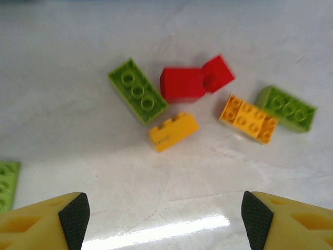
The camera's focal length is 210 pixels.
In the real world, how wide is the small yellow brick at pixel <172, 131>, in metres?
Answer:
0.024 metres
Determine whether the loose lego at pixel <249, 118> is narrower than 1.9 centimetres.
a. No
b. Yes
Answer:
a
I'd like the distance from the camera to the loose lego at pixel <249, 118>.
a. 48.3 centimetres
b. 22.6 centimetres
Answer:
b
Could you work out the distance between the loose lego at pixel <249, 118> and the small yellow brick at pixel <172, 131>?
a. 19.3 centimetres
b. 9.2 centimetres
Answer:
b
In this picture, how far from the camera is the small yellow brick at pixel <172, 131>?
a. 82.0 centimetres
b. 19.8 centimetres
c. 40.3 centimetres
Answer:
b
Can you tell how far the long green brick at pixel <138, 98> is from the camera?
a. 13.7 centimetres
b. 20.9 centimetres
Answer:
b
